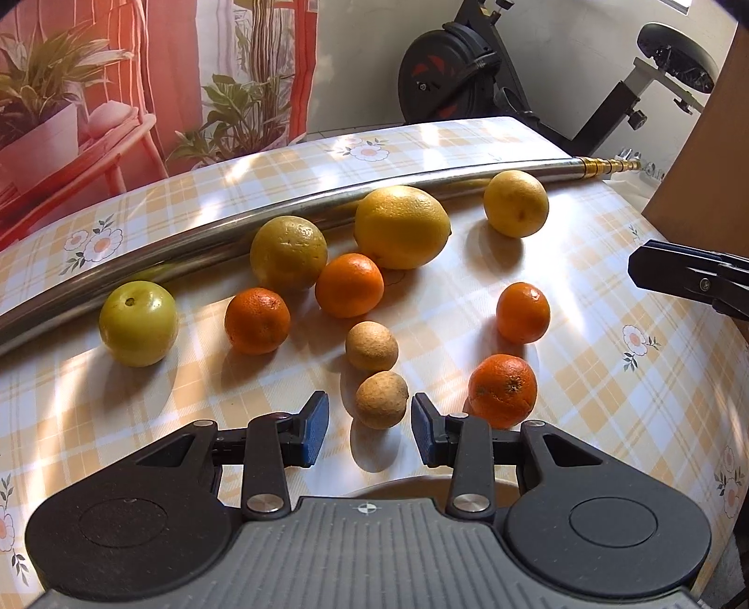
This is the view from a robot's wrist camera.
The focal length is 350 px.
In camera coordinates, the orange @ x=349, y=288 has a depth of 188 mm.
The orange @ x=349, y=288 is approximately 38 mm in width.
Seen from the camera, the small brown fruit @ x=383, y=394 lies at a depth of 160 mm.
